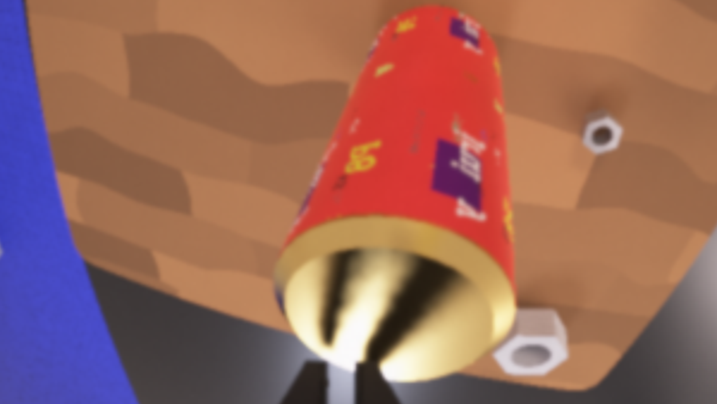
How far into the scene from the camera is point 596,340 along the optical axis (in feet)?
1.001

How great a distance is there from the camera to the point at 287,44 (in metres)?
0.220

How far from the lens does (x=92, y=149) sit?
0.286 metres

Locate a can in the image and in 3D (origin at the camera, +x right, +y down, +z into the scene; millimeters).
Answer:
[409,209], at (10, 1, 99)

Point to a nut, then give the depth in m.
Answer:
(605, 137), 0.215 m

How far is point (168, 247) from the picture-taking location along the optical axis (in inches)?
12.78

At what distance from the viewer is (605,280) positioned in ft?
0.893
